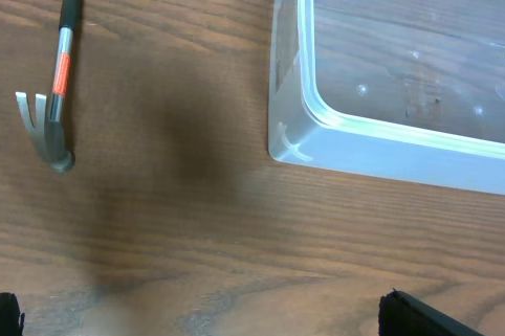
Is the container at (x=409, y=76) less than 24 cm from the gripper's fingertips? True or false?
false
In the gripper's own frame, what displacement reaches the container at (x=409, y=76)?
18.5 cm right; 2.7 cm up; 26.0 cm forward
